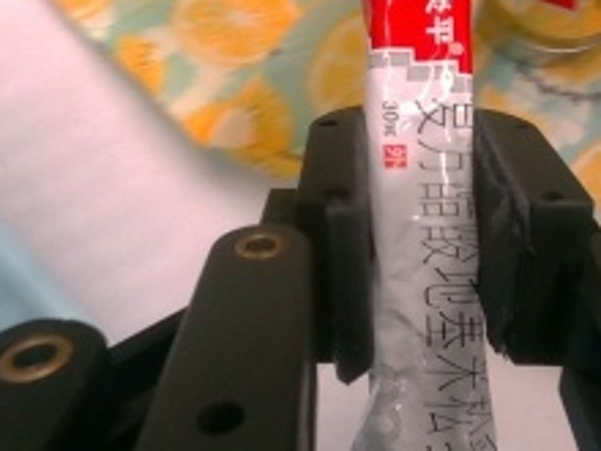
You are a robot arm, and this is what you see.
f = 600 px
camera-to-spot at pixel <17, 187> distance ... 230 millimetres
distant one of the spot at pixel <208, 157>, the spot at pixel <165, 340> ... the spot at pixel <208, 157>
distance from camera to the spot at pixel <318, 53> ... 194 millimetres
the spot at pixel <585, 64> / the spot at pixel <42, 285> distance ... 243 millimetres
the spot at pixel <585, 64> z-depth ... 257 millimetres
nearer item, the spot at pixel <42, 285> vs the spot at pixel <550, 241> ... the spot at pixel <550, 241>
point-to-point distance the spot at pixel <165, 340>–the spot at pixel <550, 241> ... 53 millimetres
